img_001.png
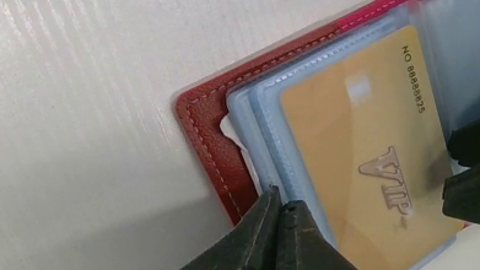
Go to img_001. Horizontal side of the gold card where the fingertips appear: left
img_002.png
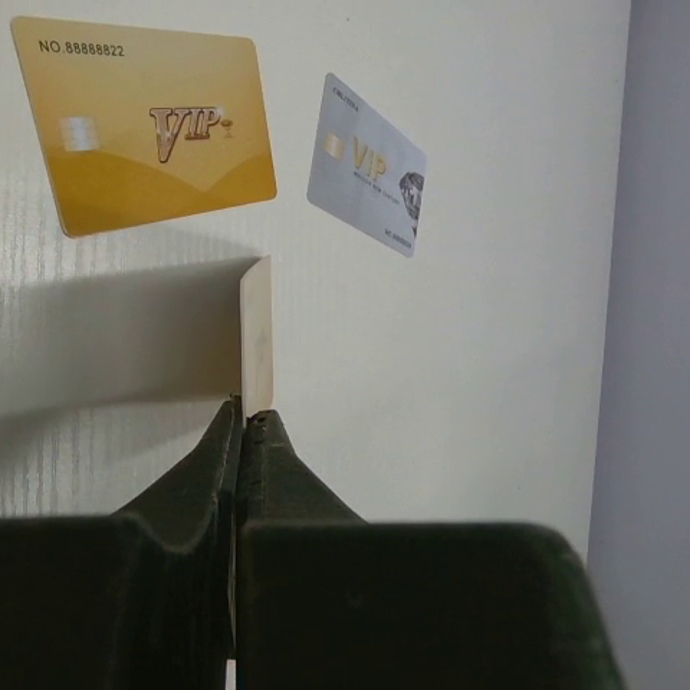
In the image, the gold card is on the left.
